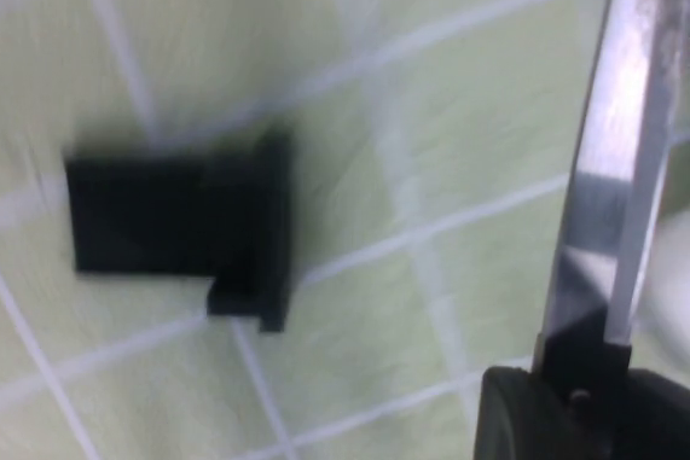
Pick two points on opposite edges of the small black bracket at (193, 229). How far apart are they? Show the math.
Actual size ~ 5.3 cm
Endpoints: (73, 229), (293, 229)
Size in the image = 293 - 73 = 220 px
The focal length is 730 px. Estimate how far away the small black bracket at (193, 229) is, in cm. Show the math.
Depth = focal length * actual size / size in the image = 730 * 5.3 / 220 = 17.6 cm
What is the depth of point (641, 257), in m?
0.101
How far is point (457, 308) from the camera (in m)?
0.188
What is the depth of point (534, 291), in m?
0.186
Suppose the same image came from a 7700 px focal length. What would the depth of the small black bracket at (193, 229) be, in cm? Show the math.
Depth = focal length * actual size / size in the image = 7700 * 5.3 / 220 = 185.5 cm
